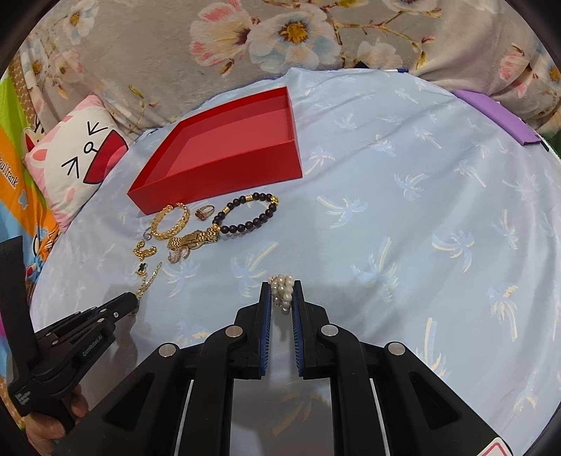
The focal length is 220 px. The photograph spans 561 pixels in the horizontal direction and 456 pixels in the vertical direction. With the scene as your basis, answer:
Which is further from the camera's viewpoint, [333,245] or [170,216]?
[170,216]

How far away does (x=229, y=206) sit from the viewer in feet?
0.770

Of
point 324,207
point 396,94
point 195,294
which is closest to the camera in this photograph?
point 195,294

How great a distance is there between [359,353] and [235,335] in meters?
0.046

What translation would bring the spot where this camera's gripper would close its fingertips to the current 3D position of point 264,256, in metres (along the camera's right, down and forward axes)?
(-0.016, -0.019, 0.059)

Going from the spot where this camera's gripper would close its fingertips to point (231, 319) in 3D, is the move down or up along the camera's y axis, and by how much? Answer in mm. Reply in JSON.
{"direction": "down", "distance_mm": 29}

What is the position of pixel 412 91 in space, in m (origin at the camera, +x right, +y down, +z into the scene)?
(0.280, -0.310, 0.324)

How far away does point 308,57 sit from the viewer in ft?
1.337

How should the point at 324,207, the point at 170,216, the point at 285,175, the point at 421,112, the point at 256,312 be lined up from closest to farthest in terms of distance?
the point at 256,312 < the point at 324,207 < the point at 285,175 < the point at 170,216 < the point at 421,112

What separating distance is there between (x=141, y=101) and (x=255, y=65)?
370 millimetres

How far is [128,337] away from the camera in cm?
16.5

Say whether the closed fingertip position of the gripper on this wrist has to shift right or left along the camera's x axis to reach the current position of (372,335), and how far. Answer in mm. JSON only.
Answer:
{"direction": "right", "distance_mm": 59}

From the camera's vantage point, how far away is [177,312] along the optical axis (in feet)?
0.567

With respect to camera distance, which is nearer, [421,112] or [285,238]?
[285,238]

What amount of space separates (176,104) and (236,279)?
61.1 cm

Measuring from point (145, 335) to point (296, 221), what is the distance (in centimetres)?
18.7

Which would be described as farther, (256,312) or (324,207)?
(324,207)

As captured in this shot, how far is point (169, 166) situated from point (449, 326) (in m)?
0.450

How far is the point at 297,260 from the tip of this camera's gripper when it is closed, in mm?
53

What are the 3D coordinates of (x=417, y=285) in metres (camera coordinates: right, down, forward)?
(0.101, 0.037, 0.136)

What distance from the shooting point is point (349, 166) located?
234 mm

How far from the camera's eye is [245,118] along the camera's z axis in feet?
1.296

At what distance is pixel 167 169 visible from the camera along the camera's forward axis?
13.53 inches

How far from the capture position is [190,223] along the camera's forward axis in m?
0.243

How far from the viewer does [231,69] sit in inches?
17.26

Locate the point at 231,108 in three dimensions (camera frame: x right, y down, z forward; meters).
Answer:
(-0.101, -0.258, 0.376)

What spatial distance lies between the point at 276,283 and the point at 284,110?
0.366 metres
